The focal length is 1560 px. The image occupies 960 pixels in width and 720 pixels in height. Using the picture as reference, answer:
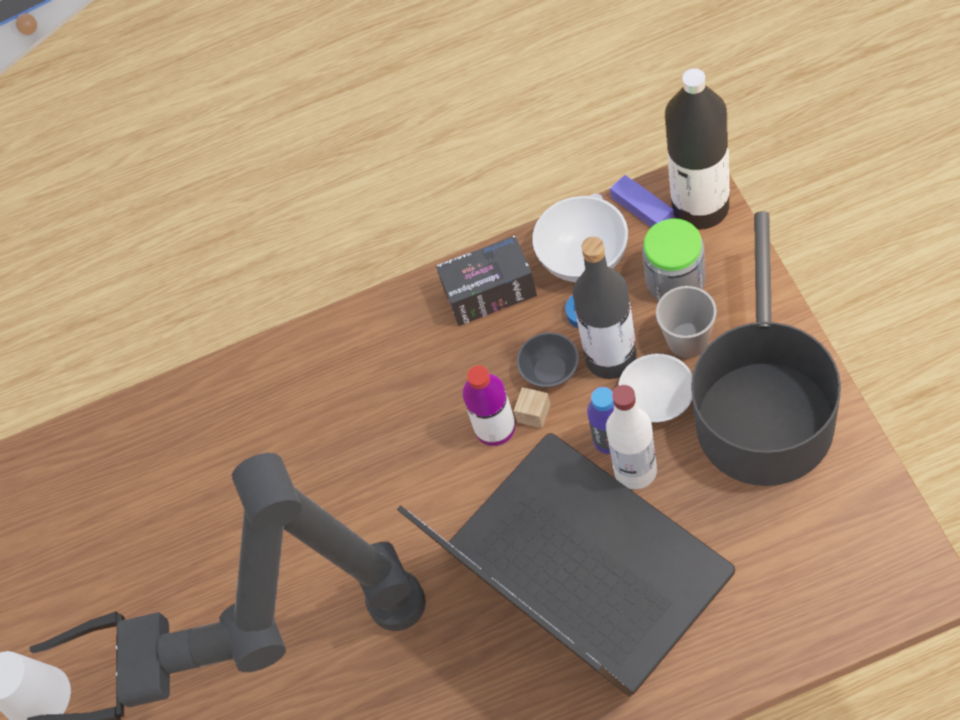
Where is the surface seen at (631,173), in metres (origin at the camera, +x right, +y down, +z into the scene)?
(0.309, -0.380, 3.190)

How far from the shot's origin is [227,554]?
224.5 cm

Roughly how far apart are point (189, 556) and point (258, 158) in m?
1.317

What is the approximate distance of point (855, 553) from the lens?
2.103 m

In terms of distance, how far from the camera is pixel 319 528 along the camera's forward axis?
1851mm

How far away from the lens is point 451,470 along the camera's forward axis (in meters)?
2.255

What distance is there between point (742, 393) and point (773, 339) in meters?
0.096

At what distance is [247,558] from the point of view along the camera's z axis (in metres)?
1.786

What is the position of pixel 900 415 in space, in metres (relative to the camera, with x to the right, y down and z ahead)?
(0.764, 0.101, 2.844)

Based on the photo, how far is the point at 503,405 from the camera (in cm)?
218.3

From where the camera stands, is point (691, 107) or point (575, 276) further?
point (575, 276)

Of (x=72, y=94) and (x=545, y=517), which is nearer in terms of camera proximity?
(x=545, y=517)

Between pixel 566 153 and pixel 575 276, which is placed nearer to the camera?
pixel 575 276

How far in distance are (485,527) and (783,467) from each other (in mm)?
419

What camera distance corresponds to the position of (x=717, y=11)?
3.359m

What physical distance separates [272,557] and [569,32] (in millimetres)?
1908

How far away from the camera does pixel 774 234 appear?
3.069 meters

